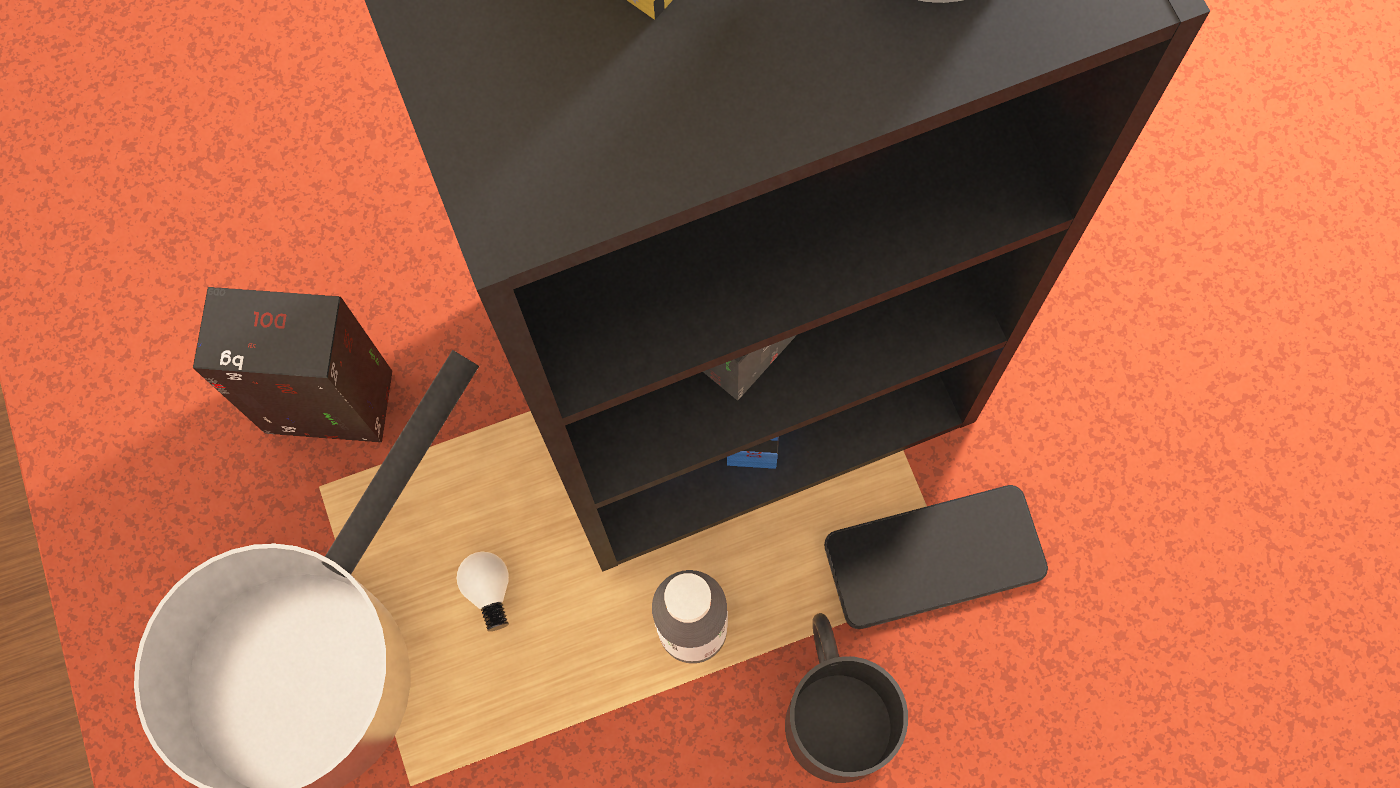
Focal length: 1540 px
**Which one's nearer, the mug near <844, 714> or the point at <387, 29>?**
Depth-wise, of the mug near <844, 714> and the point at <387, 29>, the nearer is the point at <387, 29>.

**Is the point at <408, 245> nearer to the point the photo was taken from than the box near <294, 363>?**
Nope.

**From where this photo was taken, how far away is the phone near <935, 556> (cm)?**
In this image, the depth of the phone near <935, 556> is roughly 113.6 centimeters.

**Which has the larger distance to the camera, the point at <442, 74> or the pot near <287, 646>?**
As for the point at <442, 74> and the pot near <287, 646>, the farther away is the pot near <287, 646>.

**Estimate the distance between the camera and the point at <1368, 739>. Answer in cm.**
From where the picture was taken, the point at <1368, 739> is about 110.3 centimeters away.

**Please estimate how far the box near <294, 363> lies from the pot near <287, 646>. Answer in cm.**
The Euclidean distance from the box near <294, 363> to the pot near <287, 646> measures 23.5 centimeters.

**Report the depth value at the point at <1370, 202>. Answer in cm.**
The z-distance from the camera to the point at <1370, 202> is 122.1 centimeters.

**Depth of the point at <776, 450> from the viewer (cm)?**
The depth of the point at <776, 450> is 111.1 centimeters.

